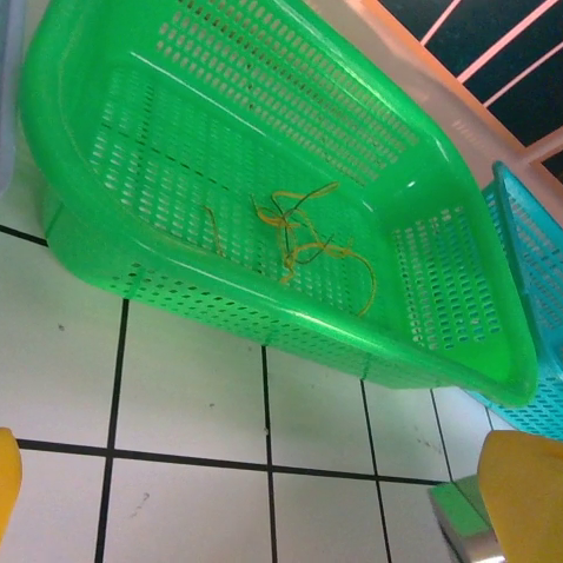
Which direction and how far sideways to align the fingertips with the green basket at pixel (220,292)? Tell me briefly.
10 millimetres left, approximately.
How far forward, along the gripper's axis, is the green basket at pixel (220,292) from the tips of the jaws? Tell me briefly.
91 millimetres or so.
